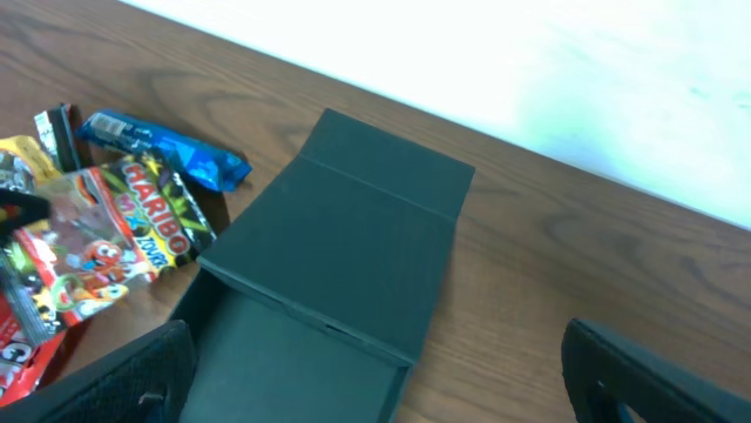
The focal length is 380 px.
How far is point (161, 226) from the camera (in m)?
0.378
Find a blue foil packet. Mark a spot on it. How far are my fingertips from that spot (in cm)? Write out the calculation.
Where the fingertips would meet: pixel (371, 349), depth ≈ 9.5 cm
Blue foil packet: pixel (113, 129), depth ≈ 40.8 cm
Forward = object depth - fingertip depth = 40.8 - 9.5 = 31.3 cm
Right of the fingertips ≈ -27.9 cm
Down from the fingertips ≈ -12.1 cm
Distance = √(forward² + right² + down²) = √(31.3² + (-27.9)² + (-12.1)²) = 43.6 cm
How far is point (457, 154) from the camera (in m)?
0.473
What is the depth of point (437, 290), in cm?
35.7
